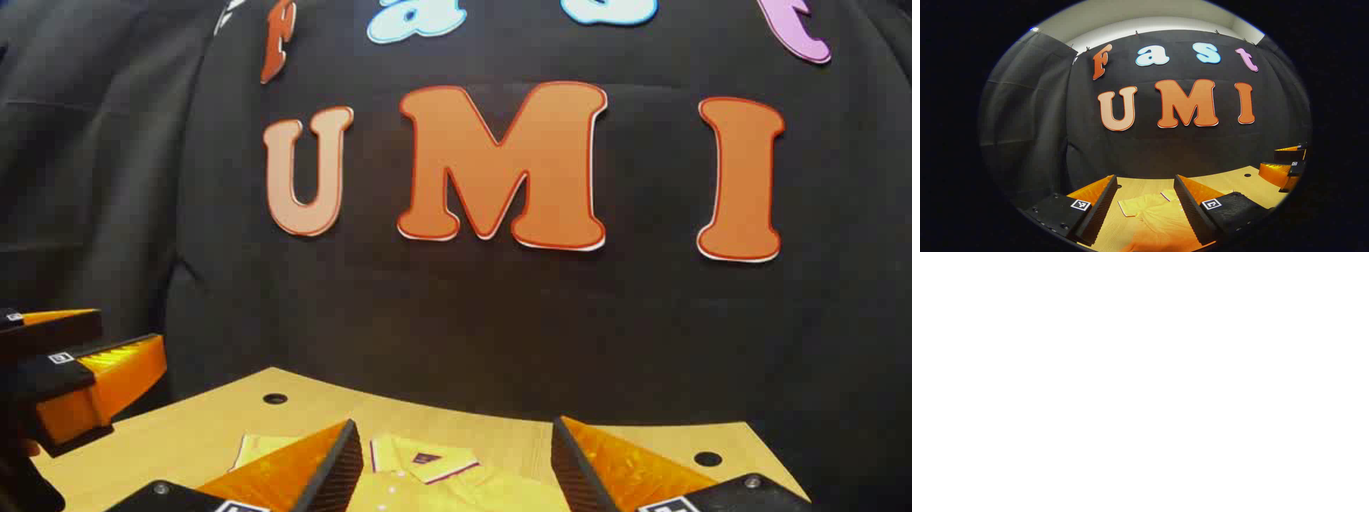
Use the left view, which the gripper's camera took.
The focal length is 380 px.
[INFO] the table at (189, 439) depth estimate: 43.9 cm.
[INFO] distance camera to the spot at pixel (524, 75): 56.9 cm.
[INFO] the table at (189, 439) to the spot at pixel (515, 264) straight line: 66.8 cm.
[INFO] estimated depth of the spot at pixel (233, 82): 76.5 cm.
[INFO] the spot at pixel (525, 257) depth: 62.1 cm.
[INFO] camera-nearest of the spot at pixel (187, 451) and the spot at pixel (177, 173): The spot at pixel (187, 451).
[INFO] the spot at pixel (515, 264) depth (from camera): 63.0 cm.
